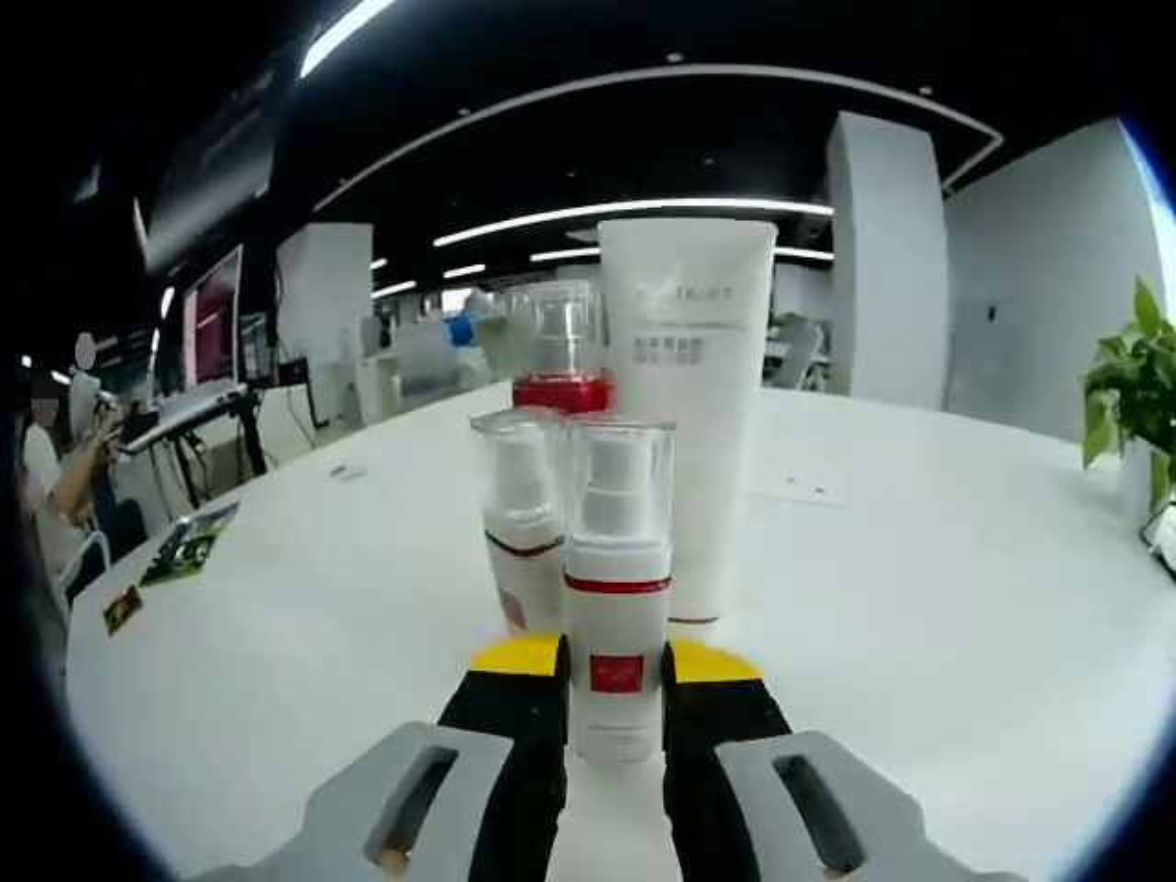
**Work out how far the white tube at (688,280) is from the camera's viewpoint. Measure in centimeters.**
10.9 centimeters.

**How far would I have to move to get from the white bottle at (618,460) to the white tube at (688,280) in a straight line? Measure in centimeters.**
6.2 centimeters.

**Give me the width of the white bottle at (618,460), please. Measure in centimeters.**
2.6 centimeters.

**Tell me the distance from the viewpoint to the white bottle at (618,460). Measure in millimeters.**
90 millimeters.

